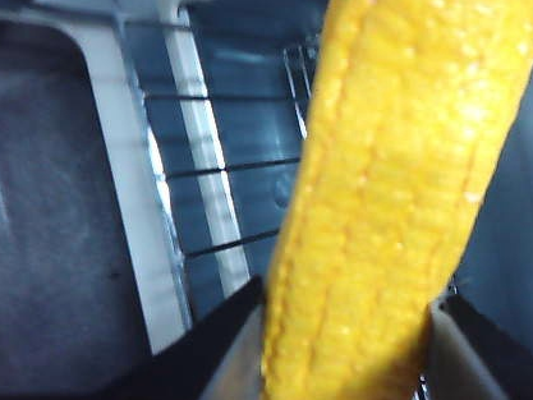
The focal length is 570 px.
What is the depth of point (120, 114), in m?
0.228
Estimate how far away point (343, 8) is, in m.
0.097
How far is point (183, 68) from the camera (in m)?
0.225
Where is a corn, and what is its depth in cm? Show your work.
Position in the image: (403, 168)
Opposite edges: (300, 163), (473, 225)
Apparent size = sqrt((473 - 300)^2 + (225 - 163)^2) = 184 px
Actual size ≈ 3.4 cm
Distance from the camera = focal length * actual size / apparent size = 570 * 3.4 / 184 = 10.5 cm
